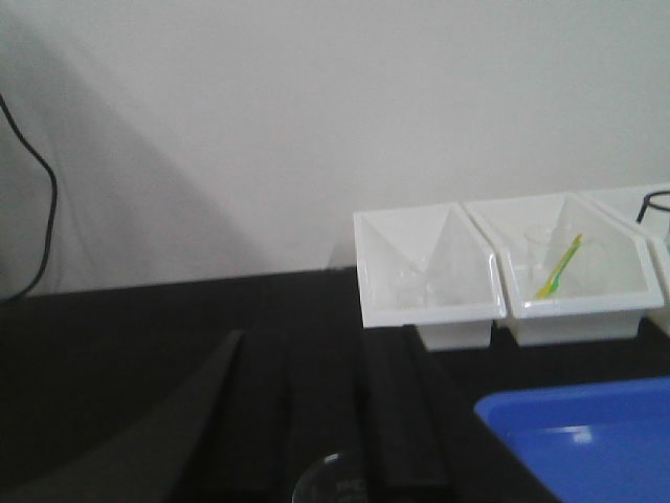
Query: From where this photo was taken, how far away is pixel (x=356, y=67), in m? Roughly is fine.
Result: Around 0.75m.
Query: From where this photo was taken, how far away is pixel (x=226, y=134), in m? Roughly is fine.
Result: Around 0.79m.
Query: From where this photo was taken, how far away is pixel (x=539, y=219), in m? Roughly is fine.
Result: Around 0.74m.
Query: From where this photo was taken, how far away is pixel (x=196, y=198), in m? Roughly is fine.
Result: Around 0.82m.
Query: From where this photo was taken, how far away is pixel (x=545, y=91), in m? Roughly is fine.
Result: Around 0.75m.
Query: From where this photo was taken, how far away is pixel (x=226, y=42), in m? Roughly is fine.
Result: Around 0.75m.
